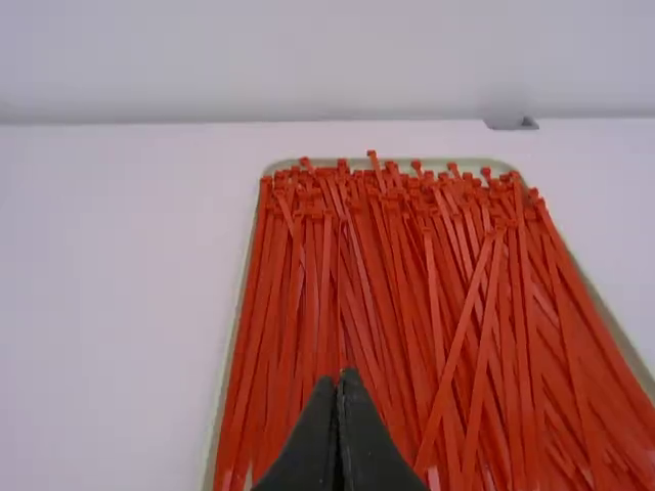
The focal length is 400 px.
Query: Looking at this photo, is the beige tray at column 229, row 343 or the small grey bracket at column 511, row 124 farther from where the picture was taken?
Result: small grey bracket
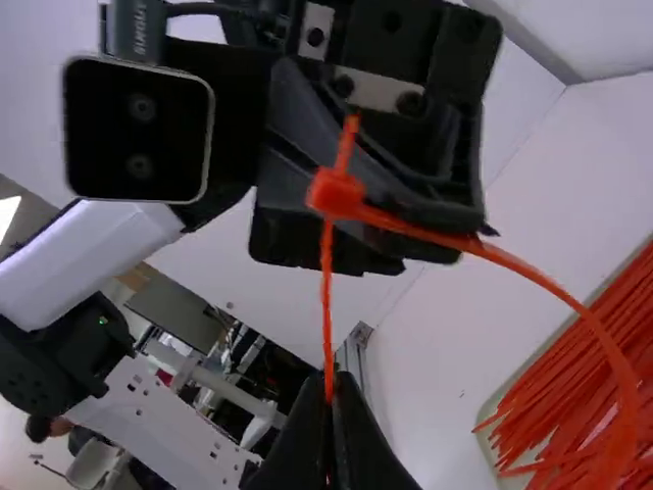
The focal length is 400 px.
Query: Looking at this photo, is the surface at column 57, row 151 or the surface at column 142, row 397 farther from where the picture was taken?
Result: surface at column 57, row 151
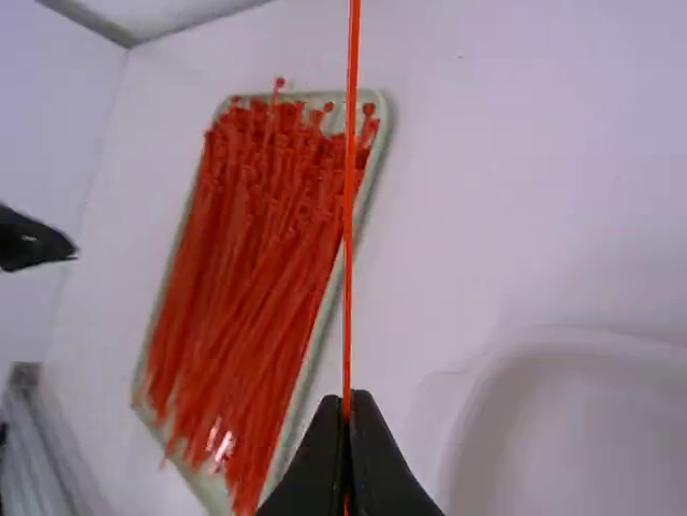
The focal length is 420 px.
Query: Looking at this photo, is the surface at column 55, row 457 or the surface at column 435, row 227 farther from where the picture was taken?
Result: surface at column 55, row 457
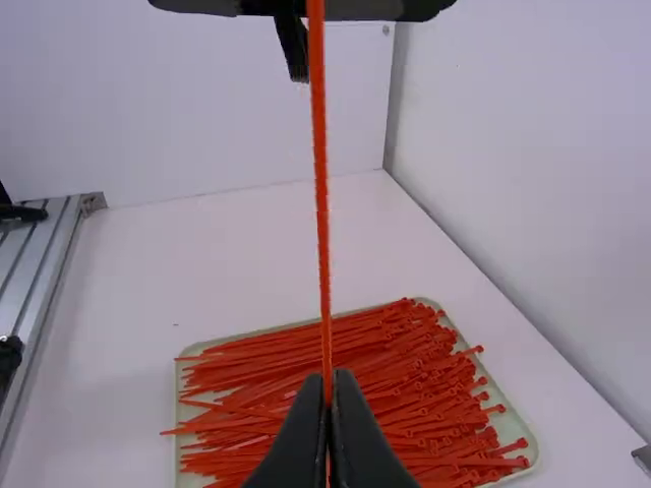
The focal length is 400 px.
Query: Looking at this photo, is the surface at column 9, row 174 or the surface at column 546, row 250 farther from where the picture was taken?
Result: surface at column 9, row 174
